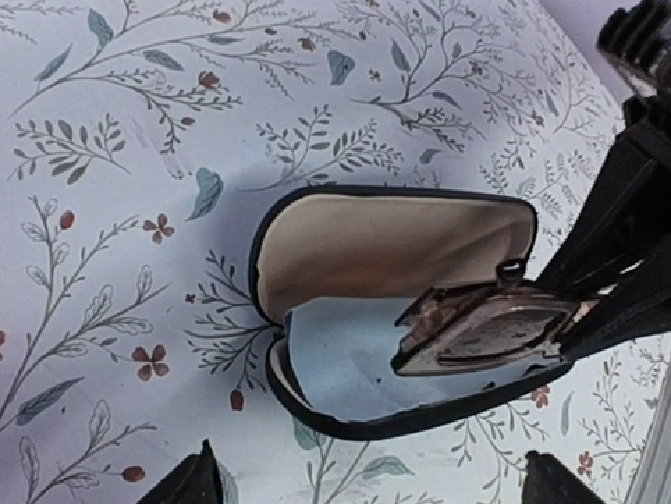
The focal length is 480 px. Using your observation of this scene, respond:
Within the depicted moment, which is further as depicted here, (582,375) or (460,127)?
(460,127)

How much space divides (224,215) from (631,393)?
319mm

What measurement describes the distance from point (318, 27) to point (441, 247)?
16.8cm

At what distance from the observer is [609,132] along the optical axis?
0.48 m

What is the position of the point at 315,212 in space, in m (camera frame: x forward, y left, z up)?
(0.174, 0.007, 0.015)

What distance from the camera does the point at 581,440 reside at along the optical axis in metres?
0.26

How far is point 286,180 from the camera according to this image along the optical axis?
0.23m

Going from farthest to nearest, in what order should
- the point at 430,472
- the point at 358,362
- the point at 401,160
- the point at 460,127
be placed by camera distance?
1. the point at 460,127
2. the point at 401,160
3. the point at 430,472
4. the point at 358,362

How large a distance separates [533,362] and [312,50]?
0.22m

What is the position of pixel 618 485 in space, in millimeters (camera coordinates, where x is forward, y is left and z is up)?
(261, -193, -164)

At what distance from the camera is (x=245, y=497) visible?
0.528ft

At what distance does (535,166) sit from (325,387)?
0.27m

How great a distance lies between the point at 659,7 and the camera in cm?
8.8

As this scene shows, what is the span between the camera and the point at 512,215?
0.23 m

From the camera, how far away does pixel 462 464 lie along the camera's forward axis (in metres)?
0.21

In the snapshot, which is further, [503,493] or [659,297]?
[503,493]

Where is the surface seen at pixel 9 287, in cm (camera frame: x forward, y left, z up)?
(14.7, 12.1, -1.4)

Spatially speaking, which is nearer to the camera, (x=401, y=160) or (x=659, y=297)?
(x=659, y=297)

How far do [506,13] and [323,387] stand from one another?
47.0cm

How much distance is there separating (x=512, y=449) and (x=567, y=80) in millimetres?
422

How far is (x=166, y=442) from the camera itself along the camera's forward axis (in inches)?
6.13

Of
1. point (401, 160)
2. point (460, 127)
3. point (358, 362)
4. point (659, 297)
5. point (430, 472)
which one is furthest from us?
point (460, 127)

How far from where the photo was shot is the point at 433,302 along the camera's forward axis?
12.8cm
